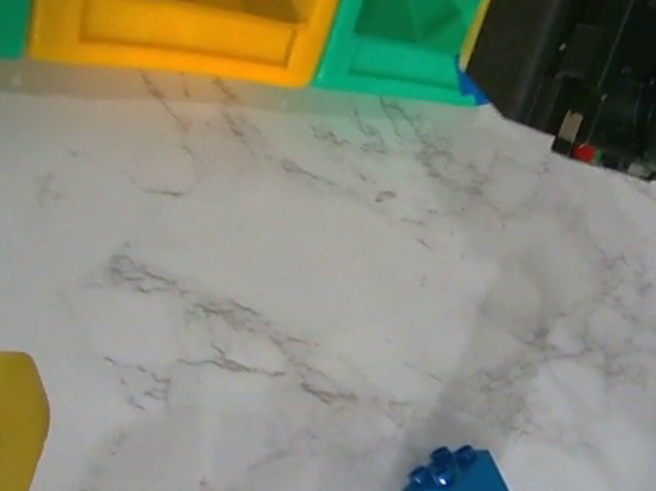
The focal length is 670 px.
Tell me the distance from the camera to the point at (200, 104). It's roughly 30.5 centimeters from the lens.
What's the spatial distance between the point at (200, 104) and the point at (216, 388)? ~12.6 centimeters
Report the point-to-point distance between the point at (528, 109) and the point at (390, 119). roughly 14.1 centimeters
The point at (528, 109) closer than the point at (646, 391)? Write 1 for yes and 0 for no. 1
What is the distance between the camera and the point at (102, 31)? Maybe 24.4 centimeters.
